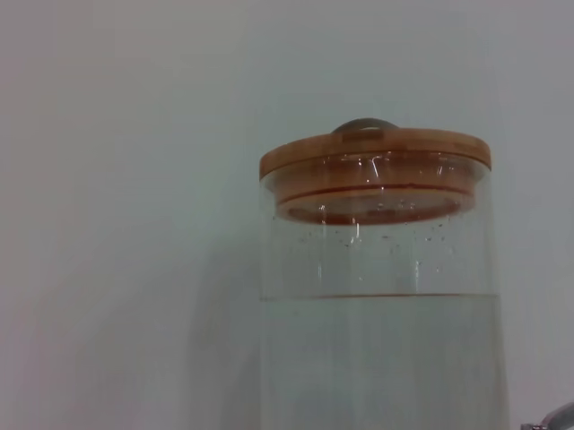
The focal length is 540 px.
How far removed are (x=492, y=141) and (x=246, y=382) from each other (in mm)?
327

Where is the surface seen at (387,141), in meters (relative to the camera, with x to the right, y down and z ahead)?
(0.058, -0.041, 0.299)

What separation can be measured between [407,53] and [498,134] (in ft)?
0.39

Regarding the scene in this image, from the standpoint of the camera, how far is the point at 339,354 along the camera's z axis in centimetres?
32.5

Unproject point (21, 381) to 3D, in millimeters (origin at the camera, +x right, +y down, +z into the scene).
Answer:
(-192, 122, 410)

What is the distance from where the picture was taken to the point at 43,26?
0.45 metres

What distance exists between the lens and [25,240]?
1.392 feet

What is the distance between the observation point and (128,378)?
42.5 cm

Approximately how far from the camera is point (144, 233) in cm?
44.4

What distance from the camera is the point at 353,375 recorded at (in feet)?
1.05

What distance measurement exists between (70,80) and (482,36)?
386 mm

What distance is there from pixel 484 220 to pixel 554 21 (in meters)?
0.22

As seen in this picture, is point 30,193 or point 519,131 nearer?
point 30,193

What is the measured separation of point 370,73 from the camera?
0.51m

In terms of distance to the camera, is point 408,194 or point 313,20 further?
point 313,20

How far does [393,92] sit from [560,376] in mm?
327

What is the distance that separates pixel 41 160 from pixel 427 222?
30.0 centimetres

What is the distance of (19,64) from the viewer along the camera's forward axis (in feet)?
1.45

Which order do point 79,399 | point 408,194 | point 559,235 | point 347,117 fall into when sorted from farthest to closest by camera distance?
point 559,235
point 347,117
point 79,399
point 408,194

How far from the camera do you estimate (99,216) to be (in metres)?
0.44

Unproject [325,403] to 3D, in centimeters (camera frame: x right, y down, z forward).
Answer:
(2.6, 11.1, 32.7)

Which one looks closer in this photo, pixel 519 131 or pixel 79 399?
pixel 79 399

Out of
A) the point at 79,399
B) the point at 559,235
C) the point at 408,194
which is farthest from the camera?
the point at 559,235
